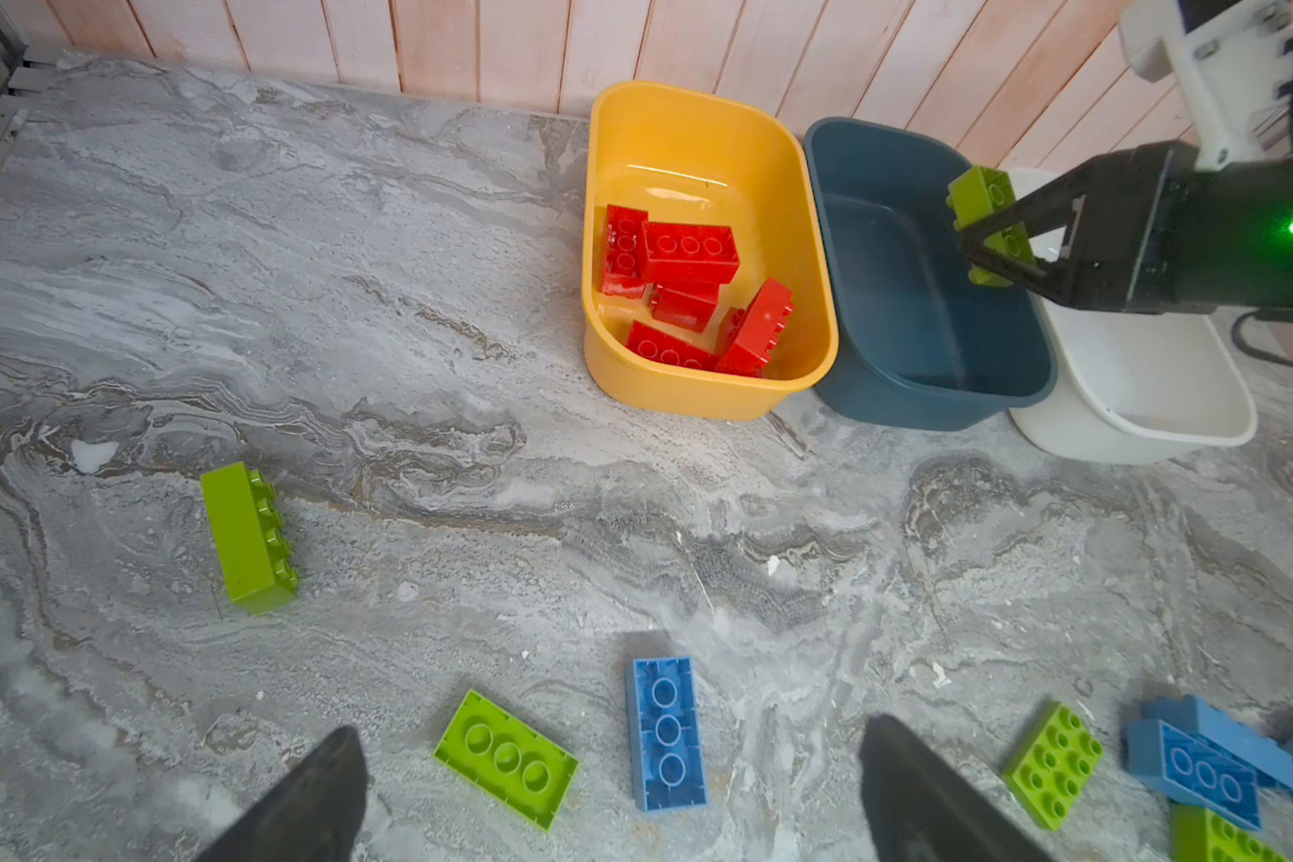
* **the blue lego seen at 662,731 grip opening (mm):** 33
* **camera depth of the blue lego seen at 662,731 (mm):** 273
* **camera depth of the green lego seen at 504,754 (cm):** 26
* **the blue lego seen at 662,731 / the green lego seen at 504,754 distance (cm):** 8
